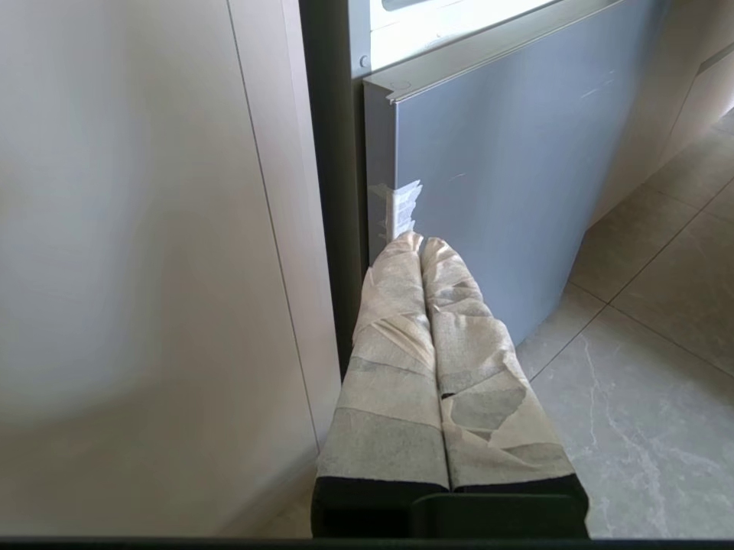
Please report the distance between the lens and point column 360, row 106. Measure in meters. Approximately 0.520 meters.
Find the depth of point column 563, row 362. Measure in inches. Approximately 47.9 inches.
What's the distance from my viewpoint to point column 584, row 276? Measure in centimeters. Approximately 141.9 centimeters.
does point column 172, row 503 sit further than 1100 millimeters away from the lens No.
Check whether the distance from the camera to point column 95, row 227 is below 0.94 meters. Yes.
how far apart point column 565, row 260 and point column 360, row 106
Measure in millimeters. Approximately 761 millimeters.
